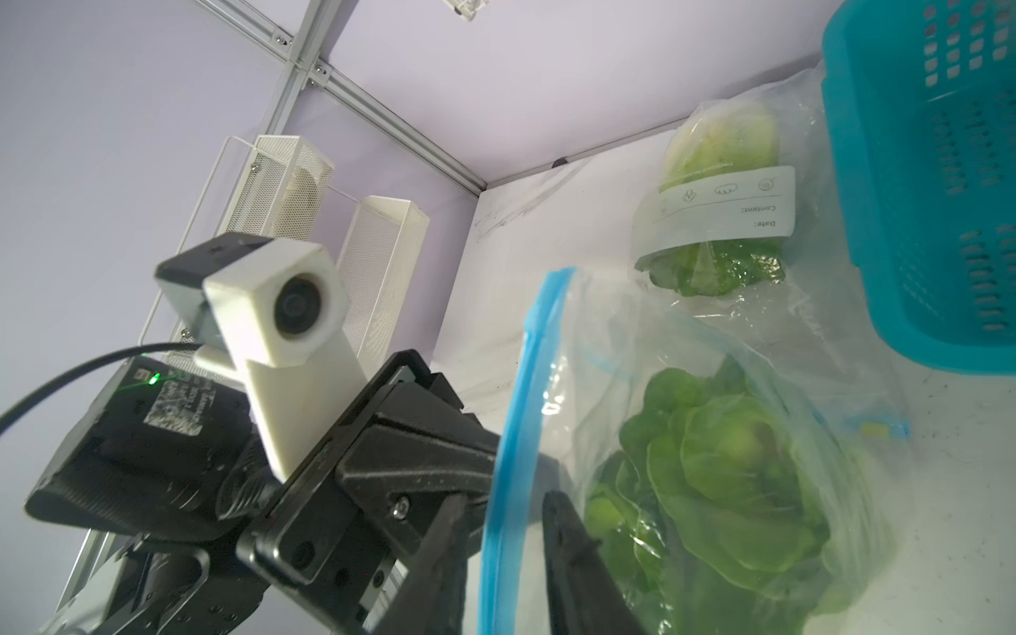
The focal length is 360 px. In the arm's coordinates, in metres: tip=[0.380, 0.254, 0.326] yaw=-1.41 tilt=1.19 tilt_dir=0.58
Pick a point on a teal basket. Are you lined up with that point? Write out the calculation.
Teal basket: at (918, 89)
Where the gripper would land, going straight down: (504, 513)
Gap right in the image ≈ 0.196 m
Gap up in the image ≈ 0.282 m
Image right, in the arm's axes = (cos(yaw), sin(yaw)) = (cos(-1.41), sin(-1.41)) = (0.160, -0.987)
Image up, in the arm's axes = (-sin(yaw), cos(yaw)) = (0.987, 0.160)
Move = gap right × image right + gap up × image up = 0.196 × (0.160, -0.987) + 0.282 × (0.987, 0.160) = (0.310, -0.148) m
Target = tip + move = (0.380, 0.254) + (0.310, -0.148) = (0.690, 0.106) m
Length of the move = √(0.310² + (-0.148)²) = 0.344 m
Lined up (within 0.02 m)? 0.344 ≥ 0.02, so no
